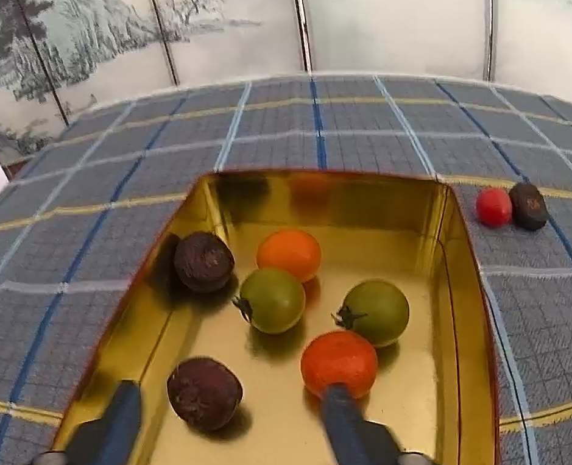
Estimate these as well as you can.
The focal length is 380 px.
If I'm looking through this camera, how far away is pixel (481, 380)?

Approximately 5.5 inches.

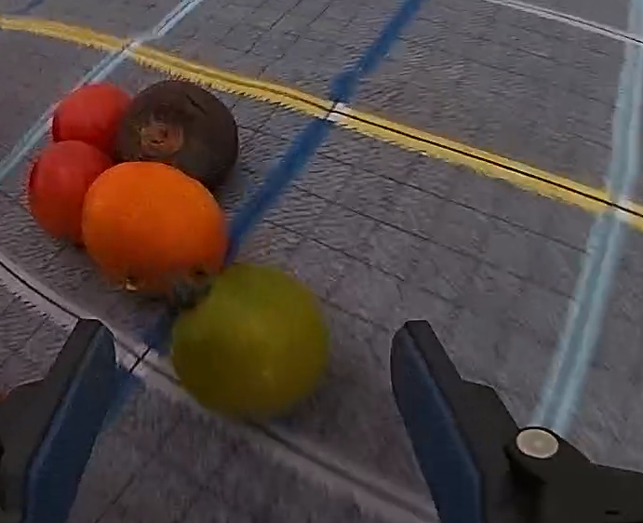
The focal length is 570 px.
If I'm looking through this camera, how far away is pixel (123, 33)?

Approximately 9.6 inches.

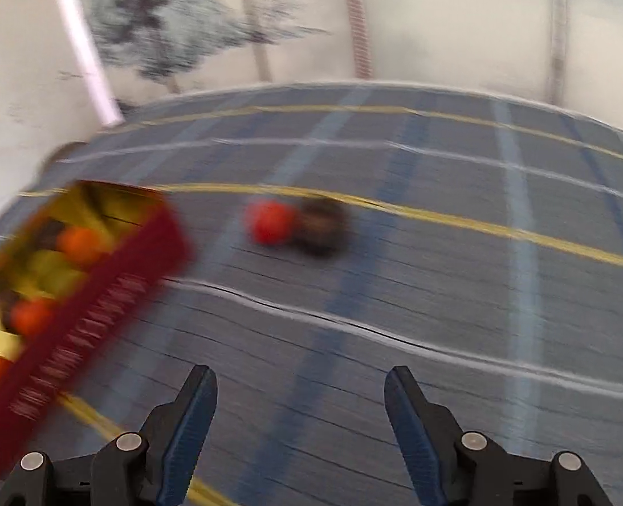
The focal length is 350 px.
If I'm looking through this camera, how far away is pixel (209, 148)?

Approximately 15.9 inches.

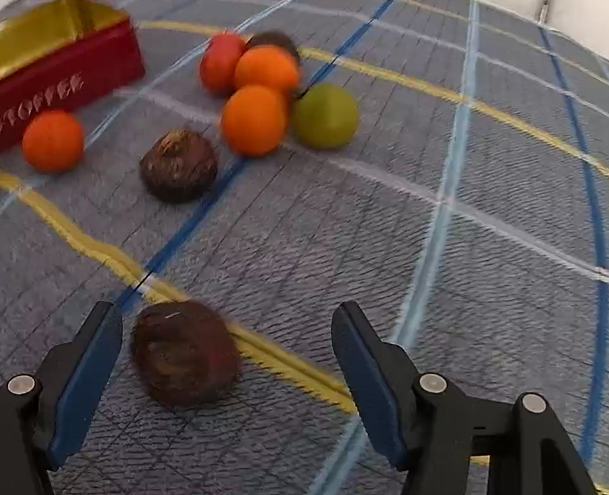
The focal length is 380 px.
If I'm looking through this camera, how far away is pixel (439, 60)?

Approximately 11.1 inches.

